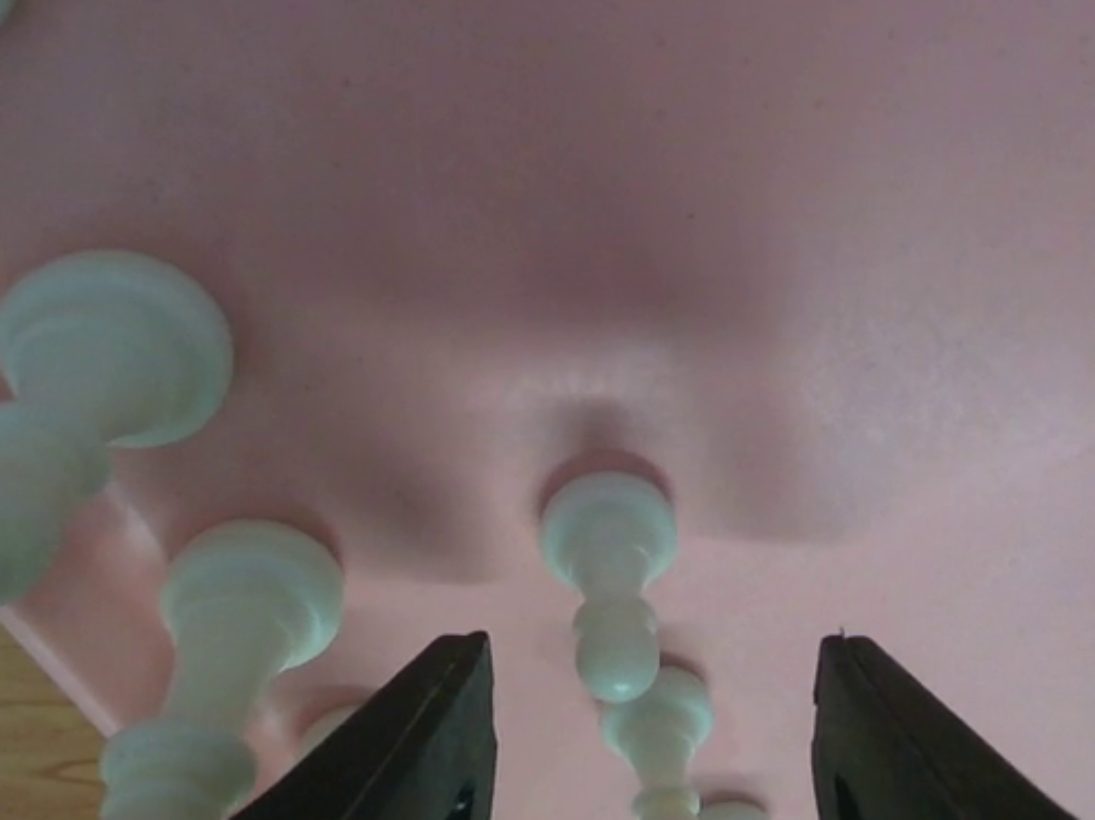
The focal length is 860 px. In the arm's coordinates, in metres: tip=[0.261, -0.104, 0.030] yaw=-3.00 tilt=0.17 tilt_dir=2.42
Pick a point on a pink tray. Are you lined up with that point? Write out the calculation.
Pink tray: pixel (896, 192)
Going straight down, the gripper lands at: (644, 585)
Gap right in the image ≈ 0.025 m
Gap up in the image ≈ 0.051 m
Image right, in the arm's axes = (cos(yaw), sin(yaw)) = (cos(-3.00), sin(-3.00)) = (-0.990, -0.141)
Image up, in the arm's axes = (-sin(yaw), cos(yaw)) = (0.141, -0.990)
Move = gap right · image right + gap up · image up = 0.025 · (-0.990, -0.141) + 0.051 · (0.141, -0.990) = (-0.018, -0.054) m
New position = tip + move = (0.261, -0.104) + (-0.018, -0.054) = (0.243, -0.158) m
Length of the move = √((-0.018)² + (-0.054)²) = 0.057 m
Lined up (within 0.02 m)? 0.057 ≥ 0.02, so no
